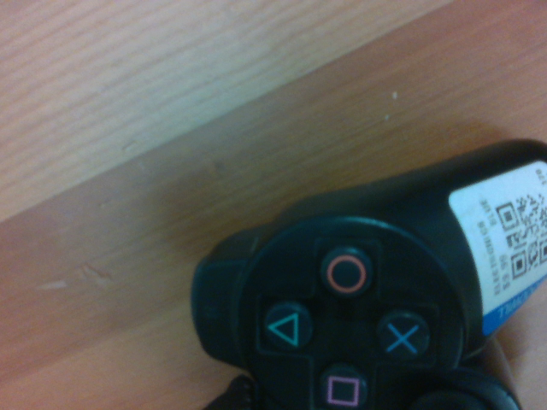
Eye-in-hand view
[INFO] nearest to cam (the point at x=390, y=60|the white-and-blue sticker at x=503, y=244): the white-and-blue sticker at x=503, y=244
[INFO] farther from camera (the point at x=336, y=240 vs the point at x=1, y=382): the point at x=1, y=382
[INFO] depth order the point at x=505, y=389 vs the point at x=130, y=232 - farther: the point at x=130, y=232
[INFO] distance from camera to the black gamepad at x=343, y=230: 3.9 inches
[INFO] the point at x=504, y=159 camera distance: 4.6 inches
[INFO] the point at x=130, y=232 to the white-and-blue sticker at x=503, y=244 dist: 3.8 inches
